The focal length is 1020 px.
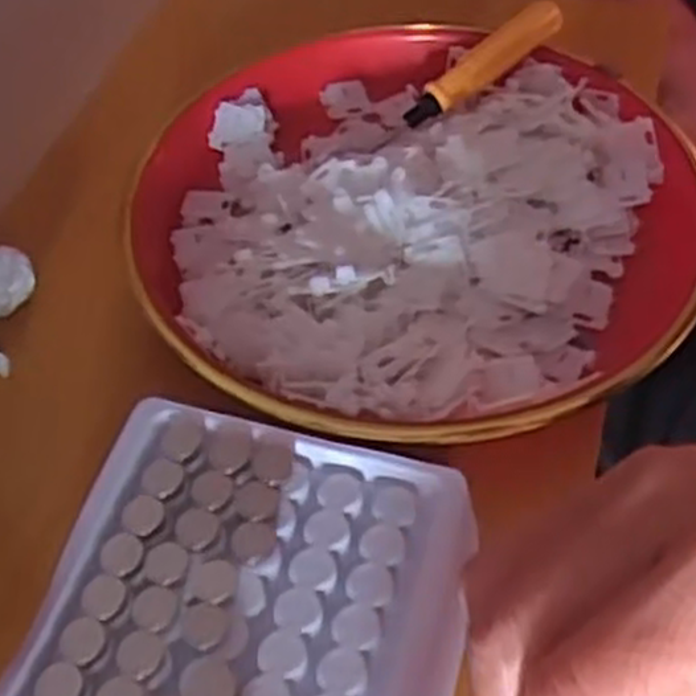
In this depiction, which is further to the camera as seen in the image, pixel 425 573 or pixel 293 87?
pixel 293 87

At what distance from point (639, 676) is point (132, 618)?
134mm

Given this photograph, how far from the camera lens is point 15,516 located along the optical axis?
344 millimetres

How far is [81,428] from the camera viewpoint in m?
0.35

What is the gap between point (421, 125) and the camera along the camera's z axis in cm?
42.4

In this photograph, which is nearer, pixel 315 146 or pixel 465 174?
pixel 465 174

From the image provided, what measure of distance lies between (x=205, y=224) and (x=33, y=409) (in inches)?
3.81

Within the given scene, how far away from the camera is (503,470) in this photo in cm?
31.6

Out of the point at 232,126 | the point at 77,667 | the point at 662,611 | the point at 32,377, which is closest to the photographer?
the point at 662,611

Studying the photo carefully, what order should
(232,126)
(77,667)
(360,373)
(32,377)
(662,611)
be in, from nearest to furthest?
1. (662,611)
2. (77,667)
3. (360,373)
4. (32,377)
5. (232,126)

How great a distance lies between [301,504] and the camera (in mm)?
284

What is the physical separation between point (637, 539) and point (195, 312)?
0.713 feet

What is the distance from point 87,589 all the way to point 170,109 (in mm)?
304

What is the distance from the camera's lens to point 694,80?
3.267ft

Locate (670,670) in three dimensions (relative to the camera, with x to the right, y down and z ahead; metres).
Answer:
(0.053, 0.052, 0.168)

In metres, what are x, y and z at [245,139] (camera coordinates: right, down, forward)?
(-0.043, -0.088, 0.427)

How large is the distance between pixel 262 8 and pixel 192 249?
0.22 m

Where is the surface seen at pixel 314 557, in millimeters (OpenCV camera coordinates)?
(-9, 54, 270)

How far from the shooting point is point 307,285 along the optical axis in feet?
1.13

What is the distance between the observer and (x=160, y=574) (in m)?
0.27

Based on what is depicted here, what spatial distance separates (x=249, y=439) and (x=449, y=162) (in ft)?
0.50

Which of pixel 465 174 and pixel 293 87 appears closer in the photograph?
pixel 465 174

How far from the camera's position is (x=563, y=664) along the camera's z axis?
0.17m
